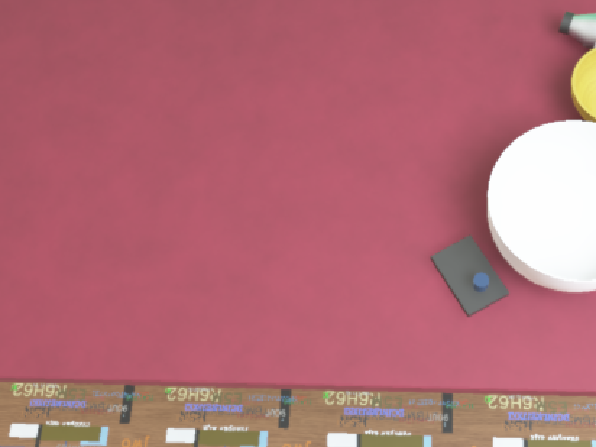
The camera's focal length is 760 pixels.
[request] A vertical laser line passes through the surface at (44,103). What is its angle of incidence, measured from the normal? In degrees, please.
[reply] 0 degrees.
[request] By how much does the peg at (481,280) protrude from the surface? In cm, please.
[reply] 1.8 centimeters.
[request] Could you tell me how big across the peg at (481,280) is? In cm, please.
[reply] 1.9 centimeters.
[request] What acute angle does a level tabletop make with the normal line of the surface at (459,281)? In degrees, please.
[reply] 89 degrees.
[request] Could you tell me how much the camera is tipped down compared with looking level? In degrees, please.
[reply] 64 degrees.
